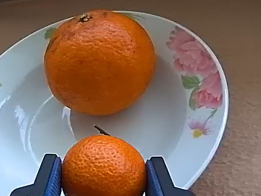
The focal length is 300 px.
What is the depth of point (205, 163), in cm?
13.0
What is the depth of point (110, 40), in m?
0.167
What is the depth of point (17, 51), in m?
0.239
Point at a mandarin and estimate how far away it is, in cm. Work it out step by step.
Location: (104, 176)
Endpoints: (63, 158), (143, 195)
Span in the image = sqrt((143 - 63)^2 + (195 - 158)^2) = 88 px
True span: about 3.4 cm
Depth = focal length * true span / span in the image = 300 * 3.4 / 88 = 11.6 cm
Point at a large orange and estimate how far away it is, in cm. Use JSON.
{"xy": [100, 62], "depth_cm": 16.5}
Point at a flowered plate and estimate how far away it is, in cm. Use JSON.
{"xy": [210, 116], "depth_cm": 15.3}
